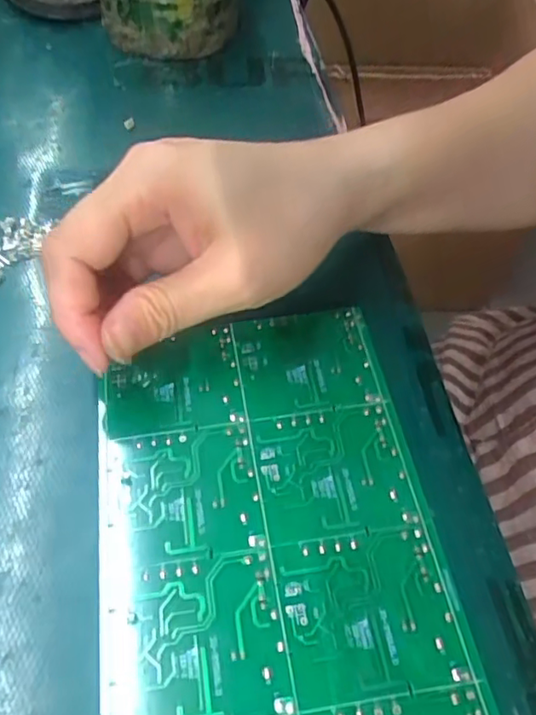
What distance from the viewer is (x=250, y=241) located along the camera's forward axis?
0.629 feet

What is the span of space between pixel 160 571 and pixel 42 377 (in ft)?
0.302

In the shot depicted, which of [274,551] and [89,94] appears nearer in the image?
[274,551]

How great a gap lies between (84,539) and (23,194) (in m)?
0.179

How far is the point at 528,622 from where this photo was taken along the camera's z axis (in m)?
0.197

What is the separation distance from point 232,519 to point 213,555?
13 millimetres

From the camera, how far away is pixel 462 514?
21.2 centimetres

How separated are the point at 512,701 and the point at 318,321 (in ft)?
0.468

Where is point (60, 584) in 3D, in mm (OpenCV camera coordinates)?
(-66, 72, 183)

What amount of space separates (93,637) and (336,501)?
0.286 ft

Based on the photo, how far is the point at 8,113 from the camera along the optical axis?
31.1 centimetres

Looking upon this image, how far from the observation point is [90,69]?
346 mm

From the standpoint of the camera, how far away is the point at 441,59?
97.3cm

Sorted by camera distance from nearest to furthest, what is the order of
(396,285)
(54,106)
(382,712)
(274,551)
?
(382,712) → (274,551) → (396,285) → (54,106)

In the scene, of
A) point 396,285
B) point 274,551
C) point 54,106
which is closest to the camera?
point 274,551

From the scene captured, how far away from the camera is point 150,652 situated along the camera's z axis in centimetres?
17.0

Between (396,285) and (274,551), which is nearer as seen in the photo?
(274,551)

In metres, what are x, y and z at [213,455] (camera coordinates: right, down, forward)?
(-0.019, 0.034, 0.206)

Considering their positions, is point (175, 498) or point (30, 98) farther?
point (30, 98)

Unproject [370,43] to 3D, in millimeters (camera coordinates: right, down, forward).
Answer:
(152, -466, 863)

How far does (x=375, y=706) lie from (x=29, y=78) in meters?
0.347

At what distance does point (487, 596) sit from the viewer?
19.5 cm

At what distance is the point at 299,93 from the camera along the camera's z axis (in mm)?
379
